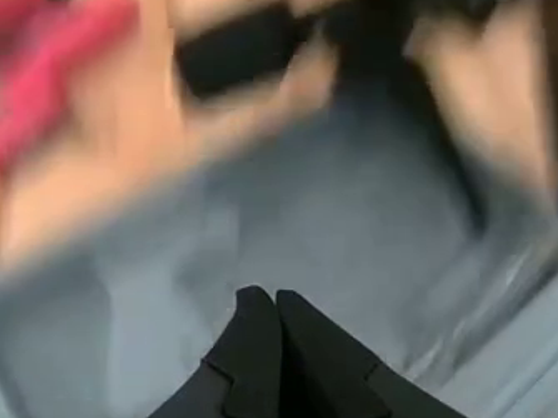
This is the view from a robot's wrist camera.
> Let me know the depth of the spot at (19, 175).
About 215 millimeters.
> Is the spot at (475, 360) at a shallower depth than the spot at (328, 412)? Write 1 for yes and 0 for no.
0
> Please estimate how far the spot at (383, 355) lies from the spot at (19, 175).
About 159 millimeters.
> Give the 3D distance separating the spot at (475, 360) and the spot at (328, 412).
About 138 millimeters.
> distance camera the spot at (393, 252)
About 210 millimeters.
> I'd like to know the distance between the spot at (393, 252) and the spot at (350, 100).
About 81 millimeters.
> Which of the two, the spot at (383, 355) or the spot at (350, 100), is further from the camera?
The spot at (350, 100).
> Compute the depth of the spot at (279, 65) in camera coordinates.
About 163 millimeters.
